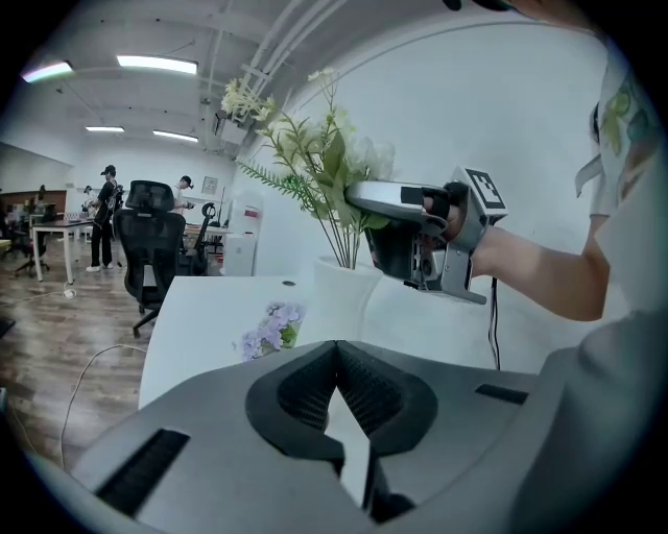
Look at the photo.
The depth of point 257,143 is 236 centimetres.
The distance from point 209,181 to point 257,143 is 340 centimetres.
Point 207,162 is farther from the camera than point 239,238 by 239 centimetres.
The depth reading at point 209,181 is 419 centimetres.
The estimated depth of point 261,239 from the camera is 148 centimetres.
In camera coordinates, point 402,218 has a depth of 15 centimetres.
